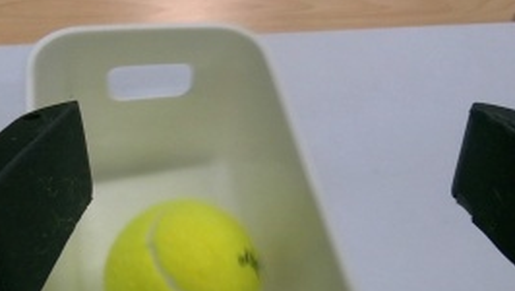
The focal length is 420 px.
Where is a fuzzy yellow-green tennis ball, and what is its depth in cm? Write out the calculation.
Location: (181, 278)
Endpoints: (105, 282), (258, 282)
Size in pixels = 258 - 105 = 153 px
Actual size: about 6.2 cm
Distance = focal length * actual size / size in pixels = 420 * 6.2 / 153 = 17.0 cm
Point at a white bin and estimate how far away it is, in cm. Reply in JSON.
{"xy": [196, 142], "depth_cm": 23.9}
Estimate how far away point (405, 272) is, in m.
0.242
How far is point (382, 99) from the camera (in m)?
0.321
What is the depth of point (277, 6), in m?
0.399
